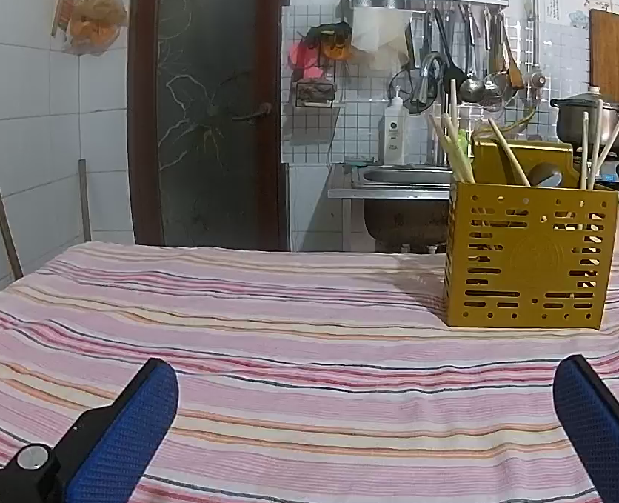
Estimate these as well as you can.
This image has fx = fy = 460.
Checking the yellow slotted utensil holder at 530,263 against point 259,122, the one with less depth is the yellow slotted utensil holder at 530,263.
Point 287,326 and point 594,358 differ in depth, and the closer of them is point 594,358.
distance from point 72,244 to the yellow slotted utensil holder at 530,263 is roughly 177.1cm
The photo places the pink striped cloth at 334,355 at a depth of 34.4cm.
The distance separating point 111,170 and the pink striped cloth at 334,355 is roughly 168.7cm.
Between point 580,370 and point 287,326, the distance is 31.7cm.
